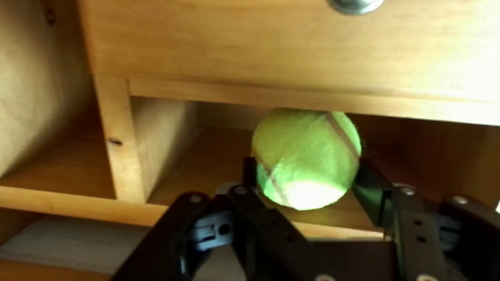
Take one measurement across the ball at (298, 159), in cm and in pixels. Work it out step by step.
Real span ~ 5.6 cm
Edge pixels: (255, 157), (359, 163)
Span in the image = sqrt((359 - 255)**2 + (163 - 157)**2) = 104 px
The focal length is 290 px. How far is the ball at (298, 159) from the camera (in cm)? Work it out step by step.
Depth = focal length * real span / span in the image = 290 * 5.6 / 104 = 15.6 cm
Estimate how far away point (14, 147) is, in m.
0.196
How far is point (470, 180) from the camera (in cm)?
17.4
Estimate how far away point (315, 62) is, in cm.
12.6
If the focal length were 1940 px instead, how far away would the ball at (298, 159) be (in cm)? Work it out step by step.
Depth = focal length * real span / span in the image = 1940 * 5.6 / 104 = 104.5 cm
